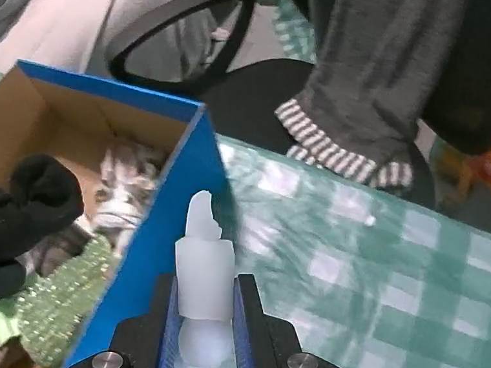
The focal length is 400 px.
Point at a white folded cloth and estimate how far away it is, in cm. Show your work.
Pixel: (201, 274)
Endpoints: (177, 281), (233, 279)
Apparent span = √((233 − 177)² + (281 − 279)²) = 56 px
Physical span ≈ 1.7 cm
Depth = focal length × physical span ÷ apparent span = 400 × 1.7 ÷ 56 = 12.1 cm
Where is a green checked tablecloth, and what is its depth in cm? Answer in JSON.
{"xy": [446, 319], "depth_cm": 27.5}
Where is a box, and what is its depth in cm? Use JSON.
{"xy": [156, 235], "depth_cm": 27.2}
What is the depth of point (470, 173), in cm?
71.6
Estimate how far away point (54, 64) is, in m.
0.931
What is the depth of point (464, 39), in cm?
40.6
